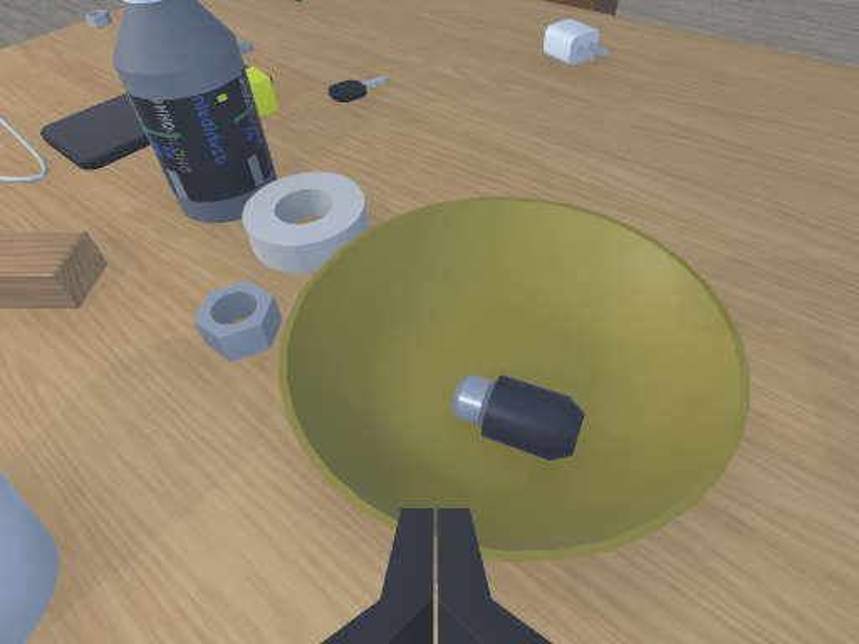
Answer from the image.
Prompt: Distance, please: fingertips to the nut at (234, 309). Use mm. Tell me briefly.
Response: Roughly 180 millimeters.

Prompt: In gripper-forward terms, how far away is the key at (353, 89) from the tips? Use mm. Tell me briefly.
Response: 344 millimeters along the approach axis.

Prompt: Are my fingertips within 40 millimeters of the plug at (520, 415)?
Response: no

Prompt: What's the spacing between the jaw tips and the bottle? Use mm. Tell me briefly.
Response: About 247 millimeters straight-line.

Prompt: need to line the fingers up with pixel (467, 326), which way, left or right? Tell me briefly.
Response: Easy: right.

Prompt: What's the left/right, up/down, in/out move that gets the jaws onto the block at (262, 91)? Use mm. Answer in a sentence.
Response: The block at (262, 91) is 125 millimeters to the left, 151 millimeters up and 315 millimeters forward.

Prompt: How far from the camera would you say the bowl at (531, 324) is? Use mm. Tell me briefly.
Response: About 253 millimeters from the camera.

